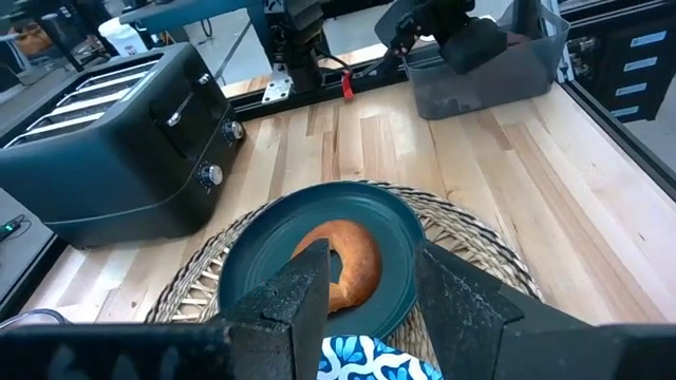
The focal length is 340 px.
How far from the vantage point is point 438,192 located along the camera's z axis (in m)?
0.380

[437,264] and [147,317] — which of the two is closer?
[437,264]

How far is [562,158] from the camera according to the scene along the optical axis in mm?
365

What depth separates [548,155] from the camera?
37.3cm

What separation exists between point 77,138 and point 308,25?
34.5 cm

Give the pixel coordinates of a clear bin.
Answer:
[481, 78]

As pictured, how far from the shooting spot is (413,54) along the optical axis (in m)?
0.527

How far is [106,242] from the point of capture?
18.00 inches

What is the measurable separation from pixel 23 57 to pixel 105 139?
16.646ft

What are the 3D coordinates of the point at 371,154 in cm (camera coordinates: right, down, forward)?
(4.1, -5.2, 46.0)

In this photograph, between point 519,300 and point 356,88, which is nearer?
point 519,300

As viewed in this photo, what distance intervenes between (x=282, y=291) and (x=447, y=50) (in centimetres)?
39.2

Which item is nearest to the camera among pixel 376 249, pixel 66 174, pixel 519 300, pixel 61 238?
pixel 519 300

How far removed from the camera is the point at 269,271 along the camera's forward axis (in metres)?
0.350

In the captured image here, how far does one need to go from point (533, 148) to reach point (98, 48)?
17.033ft

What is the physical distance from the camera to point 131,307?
0.383 metres

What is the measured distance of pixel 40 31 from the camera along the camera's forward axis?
12.242ft

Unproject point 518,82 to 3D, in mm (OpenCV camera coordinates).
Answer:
(227, -142, 435)
